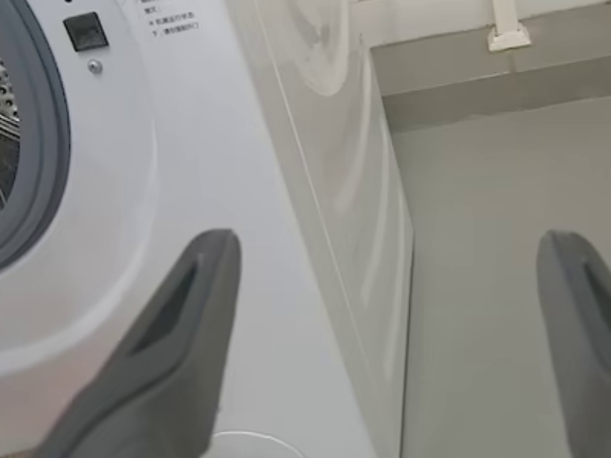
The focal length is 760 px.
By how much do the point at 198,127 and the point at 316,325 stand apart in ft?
0.530

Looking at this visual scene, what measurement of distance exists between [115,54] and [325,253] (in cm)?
19.8

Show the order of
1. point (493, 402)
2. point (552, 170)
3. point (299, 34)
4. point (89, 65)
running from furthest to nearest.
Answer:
point (552, 170)
point (493, 402)
point (299, 34)
point (89, 65)

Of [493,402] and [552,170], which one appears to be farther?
[552,170]

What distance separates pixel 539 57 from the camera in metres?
1.155

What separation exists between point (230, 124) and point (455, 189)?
0.639 metres

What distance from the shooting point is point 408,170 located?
1.120 metres

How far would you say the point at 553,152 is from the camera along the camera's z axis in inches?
41.21

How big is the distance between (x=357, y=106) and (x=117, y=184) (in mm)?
283

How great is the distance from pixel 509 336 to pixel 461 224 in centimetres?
22.7

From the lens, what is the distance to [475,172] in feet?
3.481

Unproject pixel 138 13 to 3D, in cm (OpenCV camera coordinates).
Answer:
(-9.4, -12.2, 42.2)

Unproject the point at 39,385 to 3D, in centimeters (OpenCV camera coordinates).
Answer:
(-19.8, 11.6, 59.9)

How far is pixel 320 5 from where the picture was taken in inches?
24.63

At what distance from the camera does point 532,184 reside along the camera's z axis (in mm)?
990

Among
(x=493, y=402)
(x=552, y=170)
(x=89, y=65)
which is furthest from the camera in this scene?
(x=552, y=170)

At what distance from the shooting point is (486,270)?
0.866 metres

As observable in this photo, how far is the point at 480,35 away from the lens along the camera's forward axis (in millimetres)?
1235

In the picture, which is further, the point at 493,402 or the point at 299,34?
the point at 493,402

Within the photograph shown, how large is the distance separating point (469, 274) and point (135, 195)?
1.565 ft

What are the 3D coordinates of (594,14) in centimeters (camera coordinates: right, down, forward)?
(50.8, -37.1, 123.4)

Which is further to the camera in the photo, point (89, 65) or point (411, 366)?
point (411, 366)

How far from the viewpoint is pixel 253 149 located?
46.1cm
